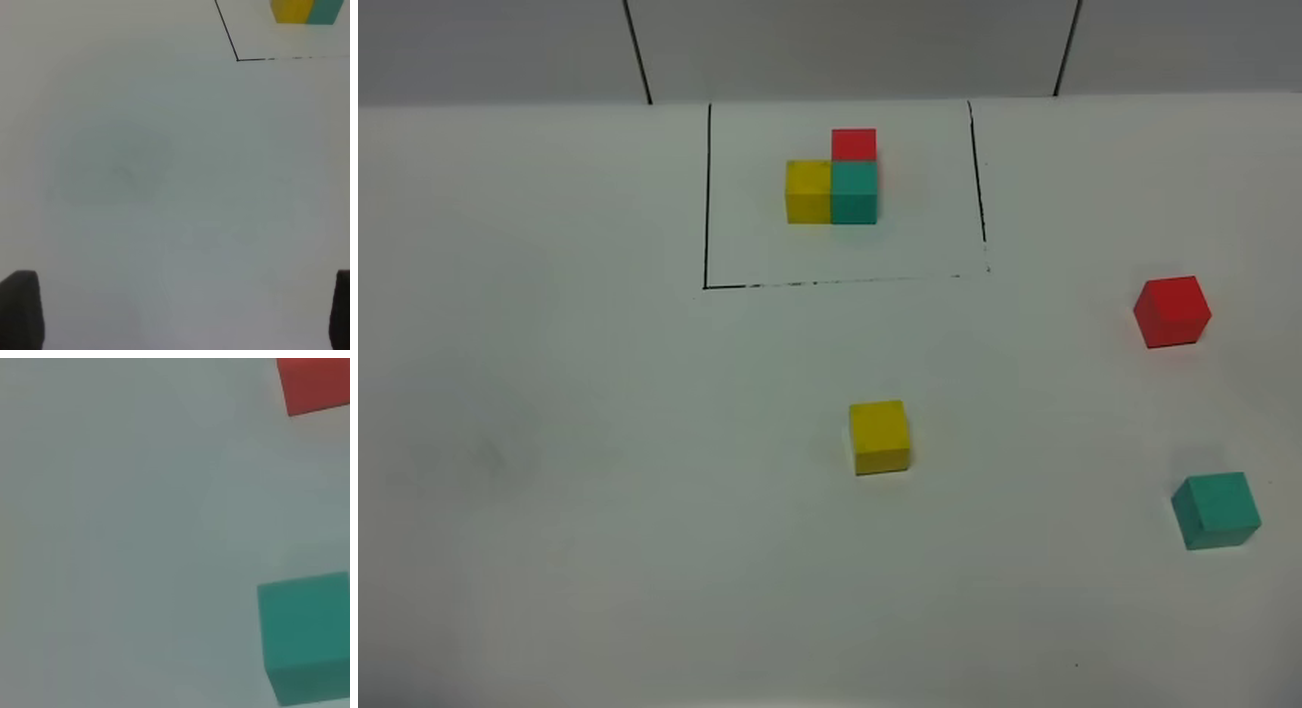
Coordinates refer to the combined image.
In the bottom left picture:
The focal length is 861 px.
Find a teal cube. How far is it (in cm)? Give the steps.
Position in the image: (313, 638)
Endpoints: (301, 577), (321, 701)
Apparent size = √((321 - 301)² + (701 - 577)²) = 126 px
Real size ≈ 5.2 cm
Distance = focal length × real size / apparent size = 861 × 5.2 / 126 = 35.5 cm
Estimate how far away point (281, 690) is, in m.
0.357
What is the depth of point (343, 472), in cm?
44.3
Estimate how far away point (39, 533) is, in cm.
45.4
